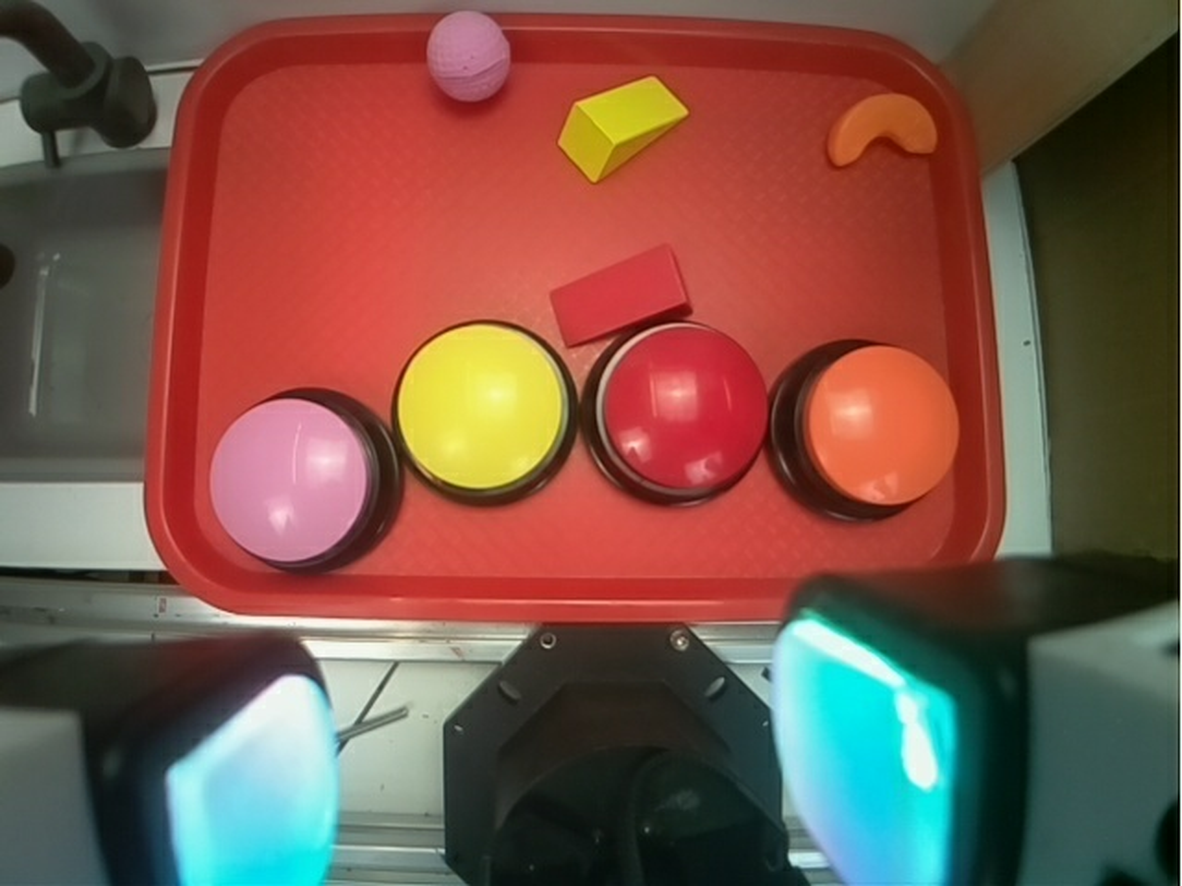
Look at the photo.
A gripper closing on the yellow button at (482, 408) needs an opening of about 79 millimetres.
The physical width of the red button at (682, 408) comes out to 79 millimetres.
From one end to the other, the small yellow block at (623, 126) is roughly 63 millimetres.
From the look of it, the yellow button at (482, 408) is 263 millimetres from the camera.
Side to side, the width of the pink button at (292, 480) is about 71 millimetres.
The orange button at (881, 425) appears at a camera distance of 268 millimetres.
Comparing the red tray with the pink button at (292, 480), the object at greater depth is the red tray.
In real life, the red rectangular block at (619, 294) is about 62 millimetres long.
